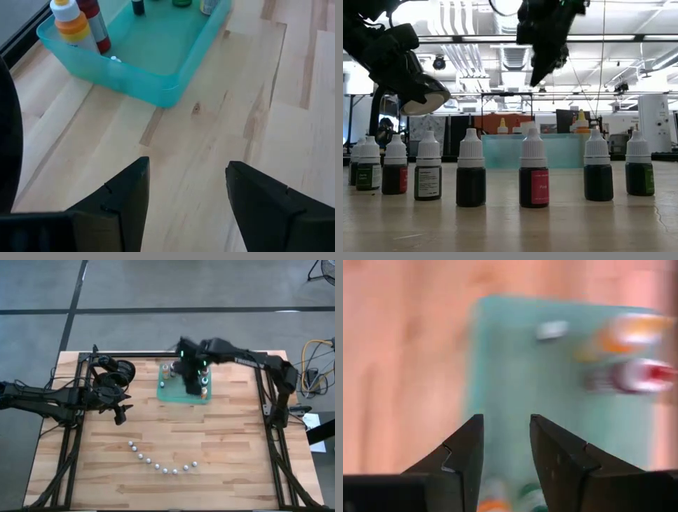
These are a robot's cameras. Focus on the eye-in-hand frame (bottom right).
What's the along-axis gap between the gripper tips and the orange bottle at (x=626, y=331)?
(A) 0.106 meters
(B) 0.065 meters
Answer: (A)
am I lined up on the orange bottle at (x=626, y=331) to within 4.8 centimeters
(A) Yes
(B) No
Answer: (B)
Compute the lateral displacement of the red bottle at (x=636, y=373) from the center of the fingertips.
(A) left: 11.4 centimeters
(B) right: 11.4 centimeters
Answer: (B)
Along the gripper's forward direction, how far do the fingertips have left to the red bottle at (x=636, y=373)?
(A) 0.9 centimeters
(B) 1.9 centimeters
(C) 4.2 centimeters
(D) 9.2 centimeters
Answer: (D)
